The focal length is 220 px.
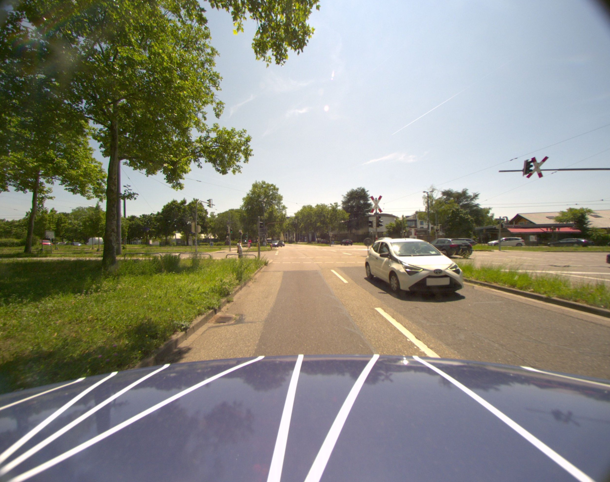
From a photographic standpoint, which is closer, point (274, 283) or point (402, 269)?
point (402, 269)

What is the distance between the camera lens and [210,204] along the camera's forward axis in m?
22.8

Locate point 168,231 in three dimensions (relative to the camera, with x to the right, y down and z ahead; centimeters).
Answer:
(-3465, -248, 5597)

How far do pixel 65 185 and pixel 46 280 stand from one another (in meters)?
19.3

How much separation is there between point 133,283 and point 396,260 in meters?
7.82

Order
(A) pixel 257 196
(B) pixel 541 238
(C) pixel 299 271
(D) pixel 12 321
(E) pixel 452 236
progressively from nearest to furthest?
(D) pixel 12 321 → (C) pixel 299 271 → (B) pixel 541 238 → (E) pixel 452 236 → (A) pixel 257 196

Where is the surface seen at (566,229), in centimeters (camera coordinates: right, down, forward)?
(4758, -207, 4155)

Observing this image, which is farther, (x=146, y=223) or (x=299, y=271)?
(x=146, y=223)

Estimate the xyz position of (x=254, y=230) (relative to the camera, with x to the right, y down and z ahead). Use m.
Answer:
(-14.69, -3.05, 64.06)

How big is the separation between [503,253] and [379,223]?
176ft

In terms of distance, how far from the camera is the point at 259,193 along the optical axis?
59724 mm

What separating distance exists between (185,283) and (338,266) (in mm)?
7689

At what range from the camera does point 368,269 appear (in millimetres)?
8212

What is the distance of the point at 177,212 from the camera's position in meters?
53.5

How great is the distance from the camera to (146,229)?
207 feet

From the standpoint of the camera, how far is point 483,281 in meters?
6.69

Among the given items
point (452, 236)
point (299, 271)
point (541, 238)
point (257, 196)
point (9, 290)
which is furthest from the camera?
point (257, 196)

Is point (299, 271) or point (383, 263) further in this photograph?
point (299, 271)

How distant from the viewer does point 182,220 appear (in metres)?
53.2

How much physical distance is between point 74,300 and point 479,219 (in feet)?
288

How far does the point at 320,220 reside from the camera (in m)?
77.7

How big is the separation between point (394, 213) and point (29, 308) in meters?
76.9

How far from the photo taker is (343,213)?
66492 mm
